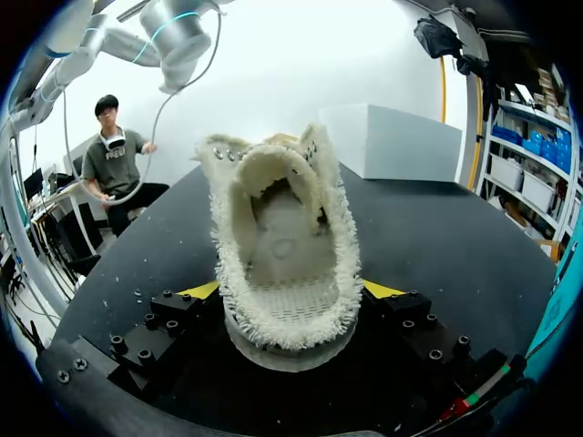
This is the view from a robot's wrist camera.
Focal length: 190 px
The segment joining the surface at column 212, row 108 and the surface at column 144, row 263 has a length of 1.490 metres.
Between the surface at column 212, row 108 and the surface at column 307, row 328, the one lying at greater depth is the surface at column 212, row 108.
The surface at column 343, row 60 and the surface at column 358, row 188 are 1.494 metres apart.
